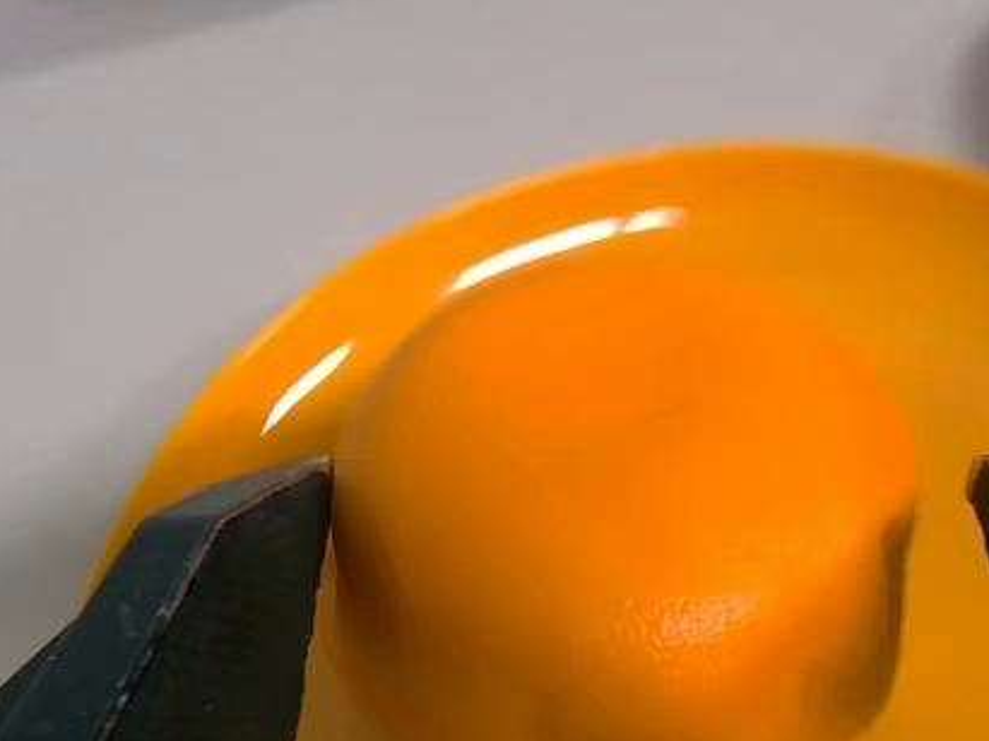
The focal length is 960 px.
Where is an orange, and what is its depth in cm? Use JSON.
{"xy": [629, 549], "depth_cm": 8.3}
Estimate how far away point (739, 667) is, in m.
0.084
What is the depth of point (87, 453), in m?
0.177
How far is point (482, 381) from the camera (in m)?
0.097
